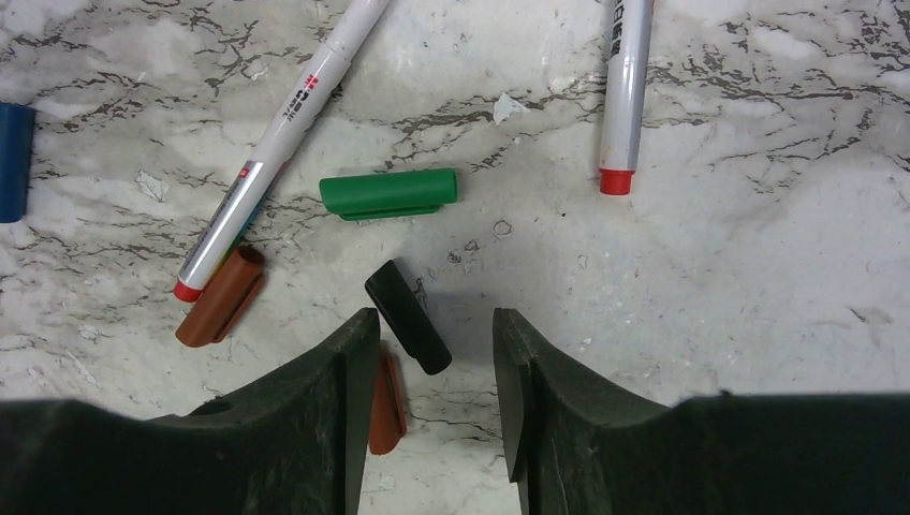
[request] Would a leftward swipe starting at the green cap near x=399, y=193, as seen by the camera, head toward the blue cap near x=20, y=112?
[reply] Yes.
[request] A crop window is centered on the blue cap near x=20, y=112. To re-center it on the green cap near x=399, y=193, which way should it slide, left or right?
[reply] Right.
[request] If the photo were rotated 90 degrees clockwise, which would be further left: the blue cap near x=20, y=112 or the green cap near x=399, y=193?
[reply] The green cap.
